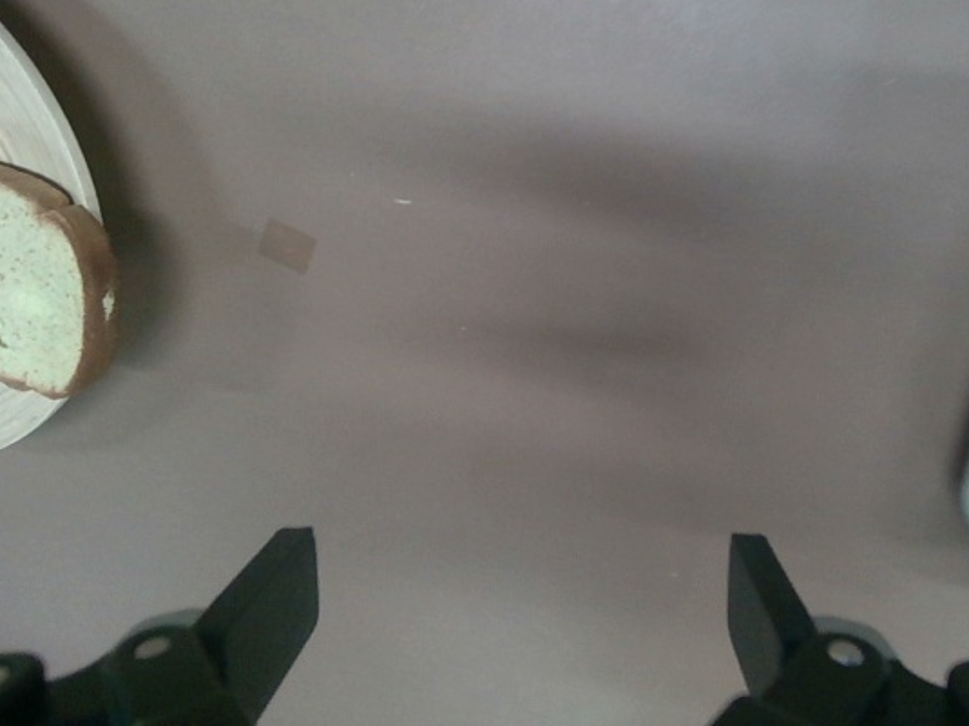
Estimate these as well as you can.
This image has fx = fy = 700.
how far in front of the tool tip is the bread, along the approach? 18.3 centimeters
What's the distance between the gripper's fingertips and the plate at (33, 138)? 35.3 centimeters
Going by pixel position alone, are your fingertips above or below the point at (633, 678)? above
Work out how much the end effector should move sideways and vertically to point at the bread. 24.1 centimeters left, 5.4 centimeters up
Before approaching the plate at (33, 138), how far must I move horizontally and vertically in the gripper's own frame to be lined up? 26.2 centimeters left, 11.6 centimeters up
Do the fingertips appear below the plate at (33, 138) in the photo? yes
